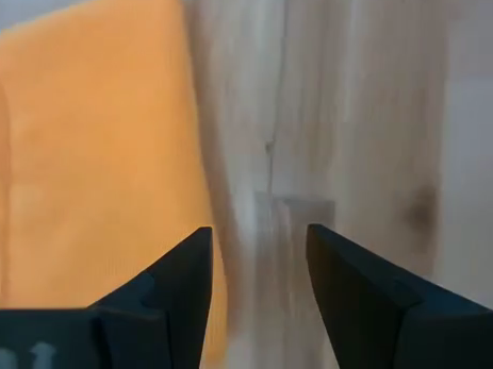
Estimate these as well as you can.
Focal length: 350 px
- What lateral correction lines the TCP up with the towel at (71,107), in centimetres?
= left 10
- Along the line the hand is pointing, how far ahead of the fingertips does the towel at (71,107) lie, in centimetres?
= 10
